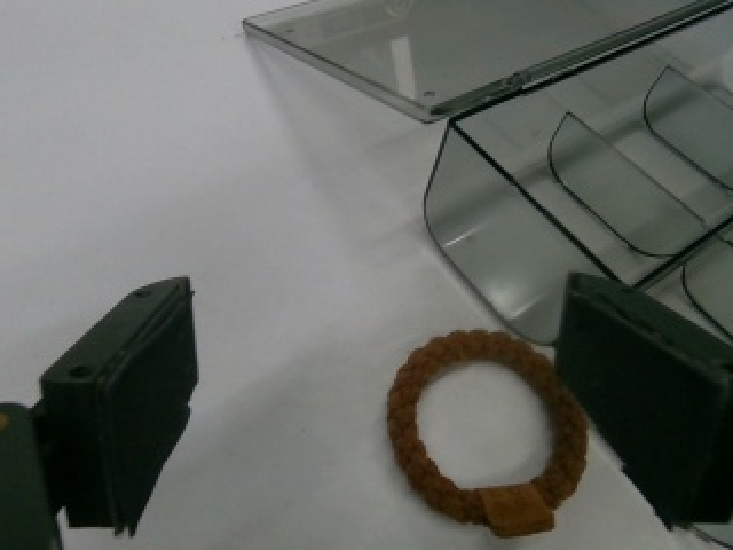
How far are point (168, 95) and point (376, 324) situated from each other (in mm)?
125

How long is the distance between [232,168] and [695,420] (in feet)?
0.50

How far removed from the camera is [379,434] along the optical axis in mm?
133

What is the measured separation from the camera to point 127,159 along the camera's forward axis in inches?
6.70

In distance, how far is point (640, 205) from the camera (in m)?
0.19

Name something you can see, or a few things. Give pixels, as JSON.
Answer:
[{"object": "hair tie", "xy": [489, 431]}]

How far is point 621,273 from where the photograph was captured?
17.4cm

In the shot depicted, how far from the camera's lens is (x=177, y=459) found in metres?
0.12

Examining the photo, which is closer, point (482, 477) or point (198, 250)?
point (482, 477)

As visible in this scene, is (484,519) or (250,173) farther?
(250,173)

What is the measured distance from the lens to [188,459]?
4.81 inches

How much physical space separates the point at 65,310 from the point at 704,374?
0.487 ft

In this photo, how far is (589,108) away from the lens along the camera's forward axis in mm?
204

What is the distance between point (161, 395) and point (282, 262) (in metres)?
0.09

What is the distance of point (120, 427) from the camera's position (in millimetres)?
62

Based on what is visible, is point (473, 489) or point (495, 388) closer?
point (473, 489)

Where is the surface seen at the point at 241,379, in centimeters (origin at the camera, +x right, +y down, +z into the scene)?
(-3.5, 2.9, 13.5)

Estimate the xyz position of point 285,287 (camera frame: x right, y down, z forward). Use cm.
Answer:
(-2.5, 0.4, 15.2)
